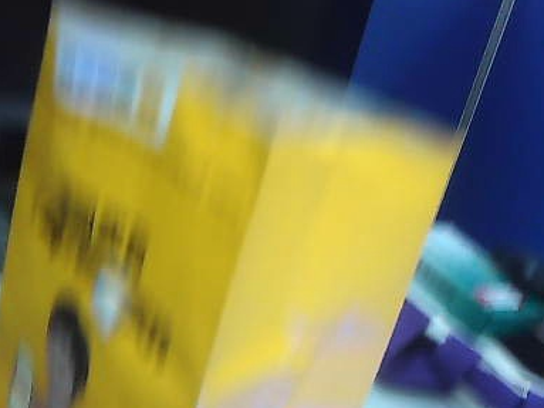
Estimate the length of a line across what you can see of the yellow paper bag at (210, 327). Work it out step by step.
Real size ≈ 16.8 cm
Edges: (2, 287), (379, 361)
Size in pixels = √((379 − 2)² + (361 − 287)²) = 384 px
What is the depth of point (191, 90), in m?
0.184
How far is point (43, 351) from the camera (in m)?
0.261
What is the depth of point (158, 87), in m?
0.194
